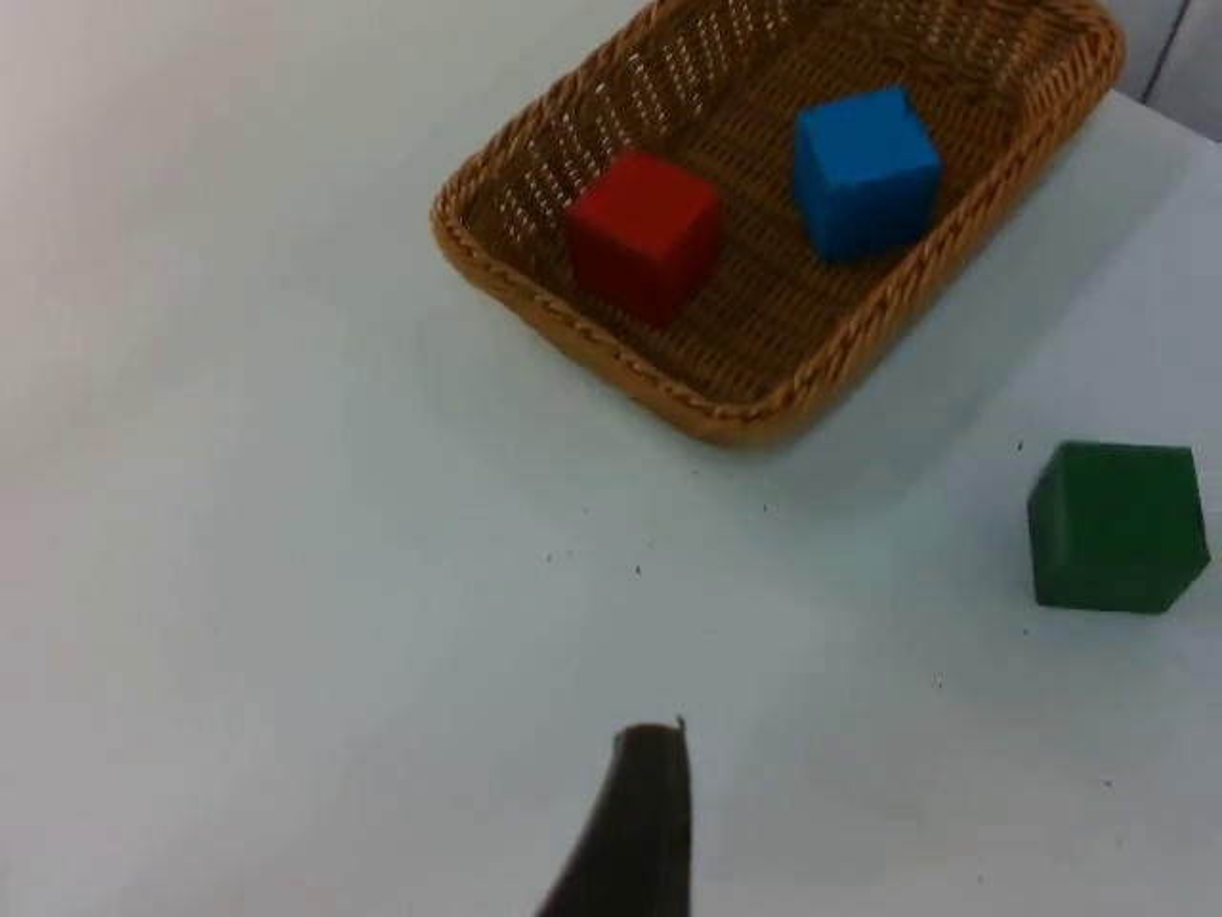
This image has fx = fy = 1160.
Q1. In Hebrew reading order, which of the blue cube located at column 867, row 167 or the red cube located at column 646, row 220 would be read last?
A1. The red cube

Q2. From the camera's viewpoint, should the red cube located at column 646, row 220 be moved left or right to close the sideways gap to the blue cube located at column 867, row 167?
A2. Right

